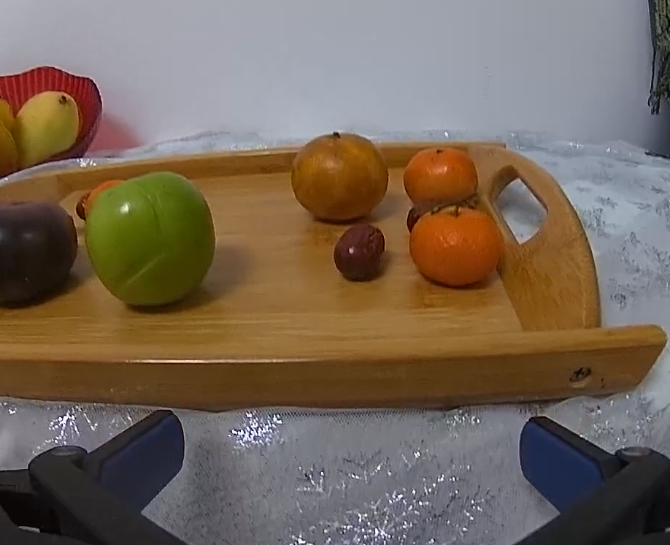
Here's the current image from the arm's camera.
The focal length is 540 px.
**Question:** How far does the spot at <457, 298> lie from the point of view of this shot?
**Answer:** 230 millimetres

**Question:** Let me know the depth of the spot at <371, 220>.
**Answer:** 310 millimetres

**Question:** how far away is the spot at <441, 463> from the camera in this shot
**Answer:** 159 millimetres

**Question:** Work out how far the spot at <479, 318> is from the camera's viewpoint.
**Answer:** 215 millimetres

